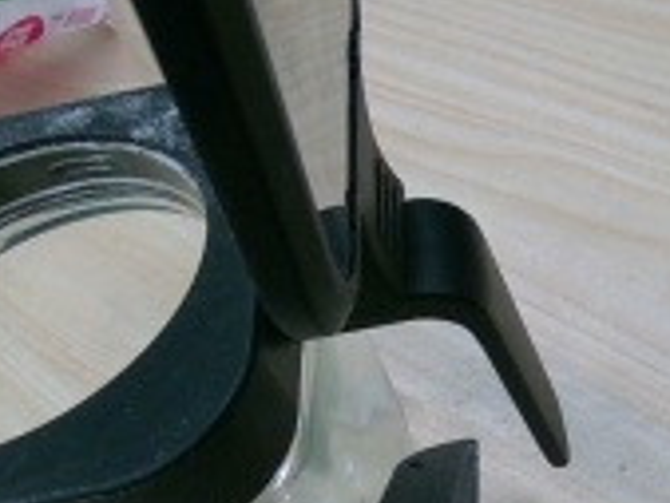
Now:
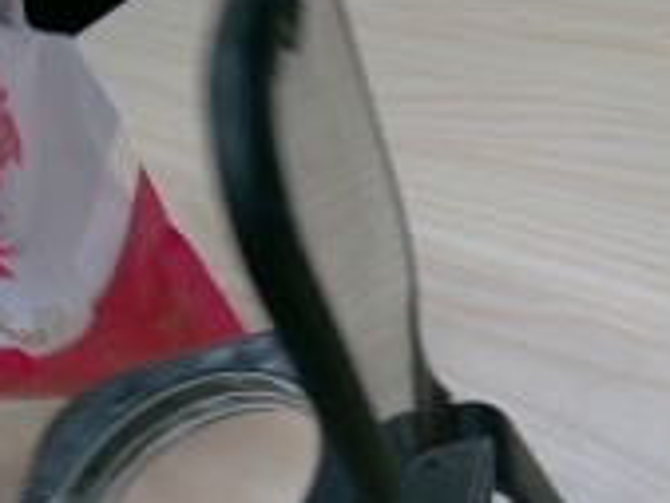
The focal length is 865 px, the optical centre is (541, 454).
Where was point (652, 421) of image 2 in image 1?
[642, 285]
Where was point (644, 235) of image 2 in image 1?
[637, 69]
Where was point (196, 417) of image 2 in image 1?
[41, 212]
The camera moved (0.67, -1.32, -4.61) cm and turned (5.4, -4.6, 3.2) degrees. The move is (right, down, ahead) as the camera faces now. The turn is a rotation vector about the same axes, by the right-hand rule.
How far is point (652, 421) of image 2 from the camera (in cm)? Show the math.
Match in image 1: (642, 285)
Lens distortion: small
With the camera's turn undone = (642, 285) rotated by (-5.4, 4.6, -3.2) degrees = (704, 360)
Shift in y = 360 − 421 = -61 px
Pixels from centre = 360 − 454 = -94 px
Depth = (focal length × move down − pixels from centre × move ahead) / shift = (865 × (-1.32) − (-94) × (-4.61)) / (-61) = (-1141.8 − 433.34) / (-61) = -1575.14 / (-61) = 25.8 cm
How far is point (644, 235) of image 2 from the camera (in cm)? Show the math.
Match in image 1: (637, 69)
Lens distortion: small
With the camera's turn undone = (637, 69) rotated by (-5.4, 4.6, -3.2) degrees = (684, 153)
Shift in y = 153 − 235 = -82 px
Pixels from centre = 153 − 454 = -301 px
Depth = (focal length × move down − pixels from centre × move ahead) / shift = (865 × (-1.32) − (-301) × (-4.61)) / (-82) = (-1141.8 − 1387.61) / (-82) = -2529.41 / (-82) = 30.8 cm
